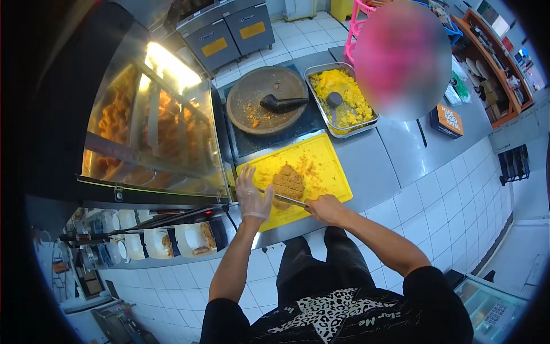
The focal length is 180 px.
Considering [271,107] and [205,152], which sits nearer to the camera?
[205,152]

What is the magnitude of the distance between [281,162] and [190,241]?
1.547 feet

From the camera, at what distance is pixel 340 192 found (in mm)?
562

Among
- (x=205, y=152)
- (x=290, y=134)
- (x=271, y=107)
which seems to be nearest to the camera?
(x=205, y=152)

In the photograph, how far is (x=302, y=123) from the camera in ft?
2.055

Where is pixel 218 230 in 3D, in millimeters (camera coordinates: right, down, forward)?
(-275, 216, 572)

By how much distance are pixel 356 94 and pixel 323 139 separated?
224mm

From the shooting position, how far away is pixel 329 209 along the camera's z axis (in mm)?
462

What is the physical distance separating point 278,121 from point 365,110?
32.7cm

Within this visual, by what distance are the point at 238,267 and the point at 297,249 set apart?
0.467 m

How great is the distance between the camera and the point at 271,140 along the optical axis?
0.628 meters

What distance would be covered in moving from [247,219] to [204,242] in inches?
11.62

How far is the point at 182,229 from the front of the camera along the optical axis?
55.5cm

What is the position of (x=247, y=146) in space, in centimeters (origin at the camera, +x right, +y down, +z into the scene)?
(-17.5, -9.1, 63.8)

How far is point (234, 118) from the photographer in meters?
0.575

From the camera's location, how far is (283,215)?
1.877 ft

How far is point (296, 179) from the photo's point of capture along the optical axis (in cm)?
56.8

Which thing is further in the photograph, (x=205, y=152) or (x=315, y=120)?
(x=315, y=120)

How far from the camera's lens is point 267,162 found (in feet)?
1.988

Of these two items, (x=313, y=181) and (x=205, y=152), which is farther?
(x=313, y=181)

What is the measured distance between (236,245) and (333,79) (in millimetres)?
629

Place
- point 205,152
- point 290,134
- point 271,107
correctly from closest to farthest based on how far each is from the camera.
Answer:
point 205,152 < point 271,107 < point 290,134

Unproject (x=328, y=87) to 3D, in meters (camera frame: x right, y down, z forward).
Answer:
(0.127, -0.309, 0.595)
